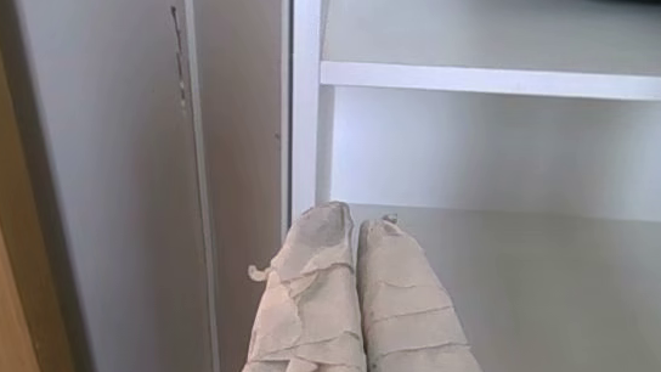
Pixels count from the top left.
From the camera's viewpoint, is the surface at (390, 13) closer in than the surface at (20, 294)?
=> no
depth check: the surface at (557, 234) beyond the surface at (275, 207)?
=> yes
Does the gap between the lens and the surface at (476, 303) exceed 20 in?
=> yes
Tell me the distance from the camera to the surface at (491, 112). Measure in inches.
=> ~40.8 in
